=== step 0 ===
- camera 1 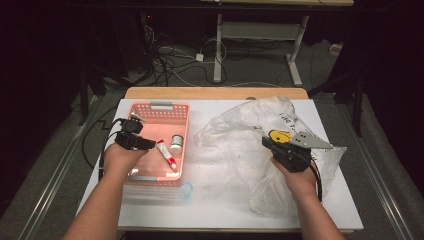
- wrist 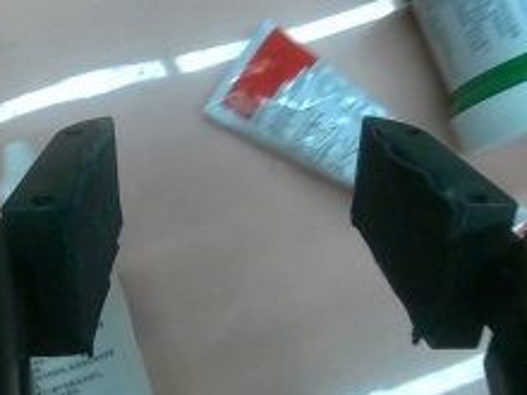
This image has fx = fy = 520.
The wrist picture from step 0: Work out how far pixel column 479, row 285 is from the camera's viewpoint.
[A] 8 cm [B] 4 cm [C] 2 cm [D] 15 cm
A
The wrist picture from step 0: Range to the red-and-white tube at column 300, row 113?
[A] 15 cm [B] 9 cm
A
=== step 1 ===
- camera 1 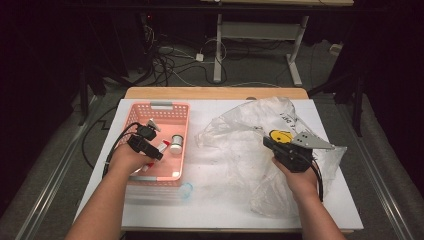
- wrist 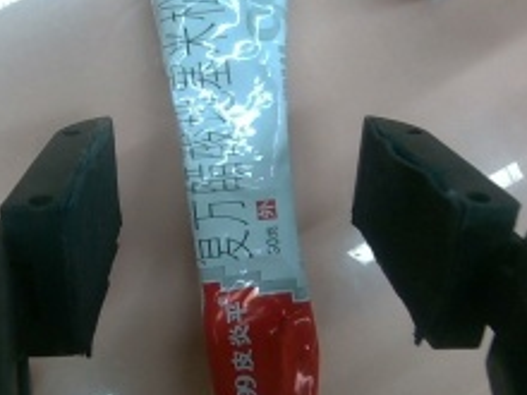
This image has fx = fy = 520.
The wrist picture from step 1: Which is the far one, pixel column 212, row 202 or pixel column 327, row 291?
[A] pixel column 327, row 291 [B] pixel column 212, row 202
A
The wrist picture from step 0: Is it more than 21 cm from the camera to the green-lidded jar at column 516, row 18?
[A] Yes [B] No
B
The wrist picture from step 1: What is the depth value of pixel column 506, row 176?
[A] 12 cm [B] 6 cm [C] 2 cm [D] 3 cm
A
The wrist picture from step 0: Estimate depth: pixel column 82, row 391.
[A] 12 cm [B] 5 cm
A
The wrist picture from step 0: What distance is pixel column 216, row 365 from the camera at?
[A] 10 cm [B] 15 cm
B
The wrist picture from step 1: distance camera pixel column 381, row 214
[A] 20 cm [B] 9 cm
B
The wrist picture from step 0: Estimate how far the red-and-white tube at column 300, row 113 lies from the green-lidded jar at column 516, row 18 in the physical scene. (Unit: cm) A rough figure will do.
6 cm
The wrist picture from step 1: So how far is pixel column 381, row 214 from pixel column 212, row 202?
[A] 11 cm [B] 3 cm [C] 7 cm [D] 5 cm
B
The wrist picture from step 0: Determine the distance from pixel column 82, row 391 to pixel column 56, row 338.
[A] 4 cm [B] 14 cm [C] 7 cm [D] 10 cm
A
